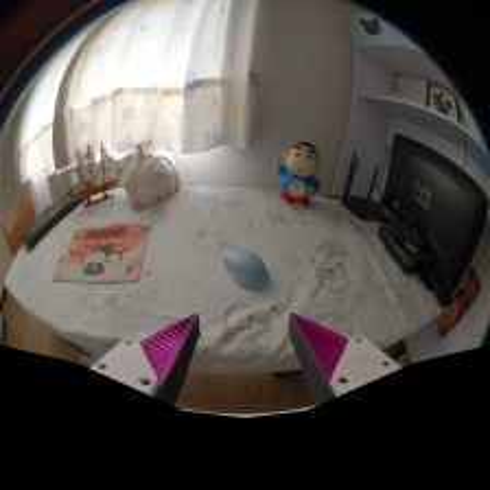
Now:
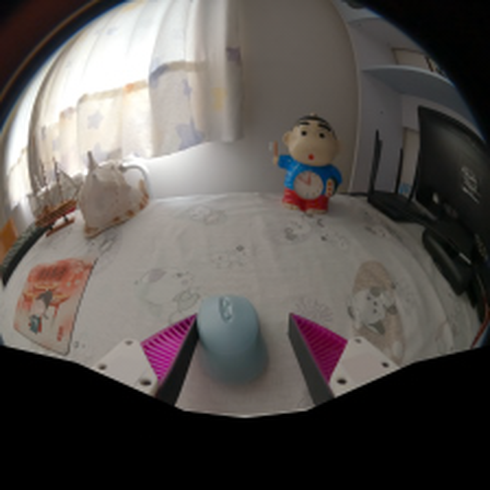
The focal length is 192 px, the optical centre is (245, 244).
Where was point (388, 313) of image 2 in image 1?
[337, 266]
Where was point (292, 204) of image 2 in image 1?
[284, 199]
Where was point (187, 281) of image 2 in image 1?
[222, 237]
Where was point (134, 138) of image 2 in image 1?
[166, 135]
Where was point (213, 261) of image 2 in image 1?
[236, 228]
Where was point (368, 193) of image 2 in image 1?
[343, 197]
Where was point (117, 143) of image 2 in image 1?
[146, 135]
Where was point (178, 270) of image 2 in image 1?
[215, 231]
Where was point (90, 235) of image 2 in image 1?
[139, 207]
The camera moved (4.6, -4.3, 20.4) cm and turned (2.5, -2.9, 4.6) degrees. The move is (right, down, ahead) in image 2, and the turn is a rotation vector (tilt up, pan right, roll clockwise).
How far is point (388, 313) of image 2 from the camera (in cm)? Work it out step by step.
Same point in image 1: (337, 266)
Lens distortion: too large to triangulate
Estimated depth ~ 19.0 cm
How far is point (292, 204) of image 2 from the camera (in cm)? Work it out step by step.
Same point in image 1: (284, 199)
Lens distortion: small
Without the rotation = (284, 199) rotated by (-2.5, 2.9, -4.6) degrees = (290, 204)
Disparity in x = 290 - 292 = -2 px, too small to triangulate
Estimated depth ~ 42.6 cm
